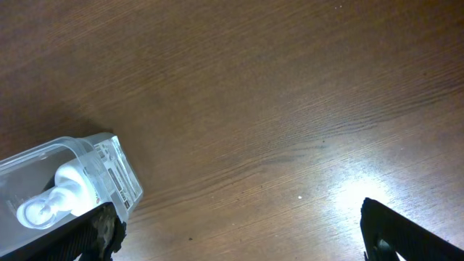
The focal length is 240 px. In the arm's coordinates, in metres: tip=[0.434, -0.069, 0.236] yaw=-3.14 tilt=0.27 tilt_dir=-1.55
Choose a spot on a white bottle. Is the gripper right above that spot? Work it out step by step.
White bottle: at (71, 198)
Going straight down, the gripper lands at: (231, 126)
Gap right in the picture ≈ -0.166 m
Gap up in the picture ≈ -0.062 m
Picture right, in the arm's axes = (cos(yaw), sin(yaw)) = (cos(-3.14), sin(-3.14)) = (-1.000, -0.002)
Picture up, in the arm's axes = (-sin(yaw), cos(yaw)) = (0.002, -1.000)
Move = gap right × picture right + gap up × picture up = -0.166 × (-1.000, -0.002) + (-0.062) × (0.002, -1.000) = (0.166, 0.062) m
New position = tip + move = (0.434, -0.069) + (0.166, 0.062) = (0.600, -0.007) m
Distance to move = √(0.166² + 0.062²) = 0.177 m
Lined up (within 0.02 m)? 0.177 ≥ 0.02, so no
